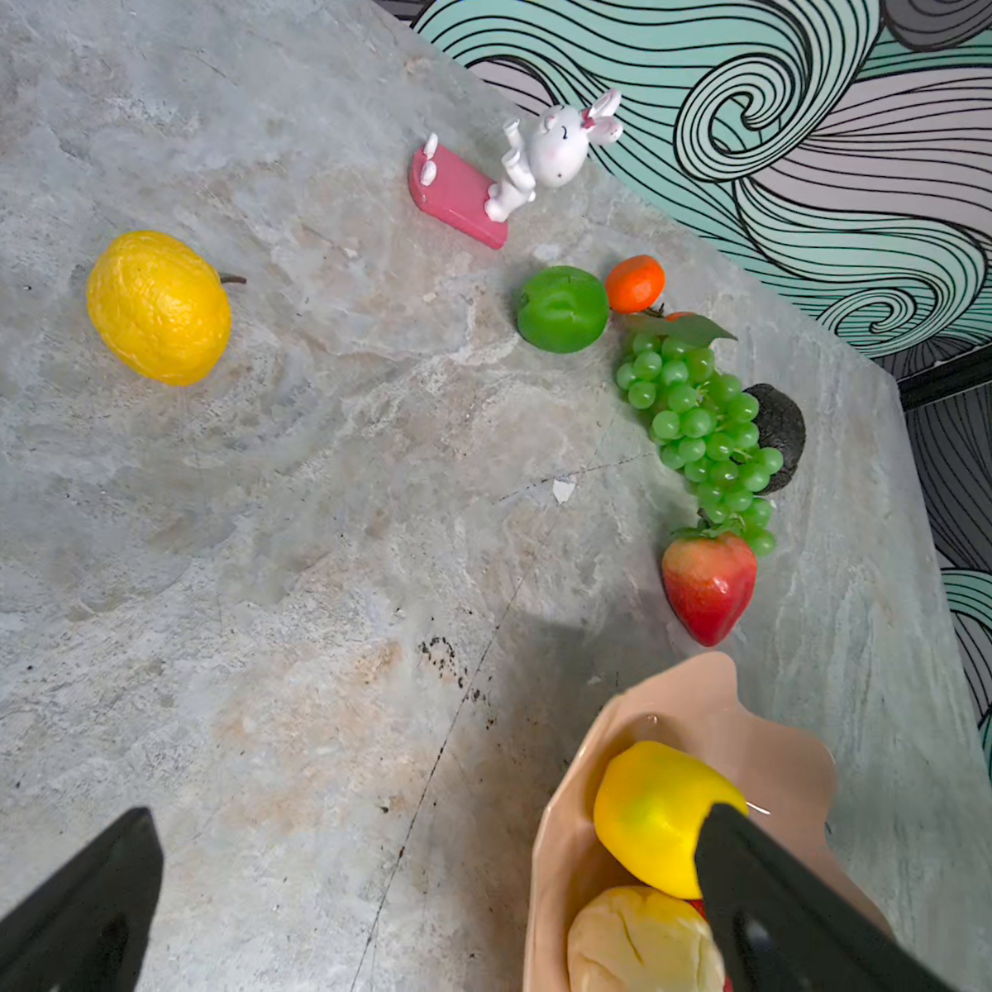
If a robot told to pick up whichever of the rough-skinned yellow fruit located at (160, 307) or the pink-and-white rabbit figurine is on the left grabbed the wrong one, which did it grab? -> the pink-and-white rabbit figurine
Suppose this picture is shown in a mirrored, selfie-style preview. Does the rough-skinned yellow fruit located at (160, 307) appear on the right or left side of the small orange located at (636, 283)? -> right
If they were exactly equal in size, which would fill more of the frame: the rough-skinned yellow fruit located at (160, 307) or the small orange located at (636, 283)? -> the rough-skinned yellow fruit
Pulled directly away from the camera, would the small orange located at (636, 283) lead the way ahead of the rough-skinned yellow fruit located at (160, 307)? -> yes
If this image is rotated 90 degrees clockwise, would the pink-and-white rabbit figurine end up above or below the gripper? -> below
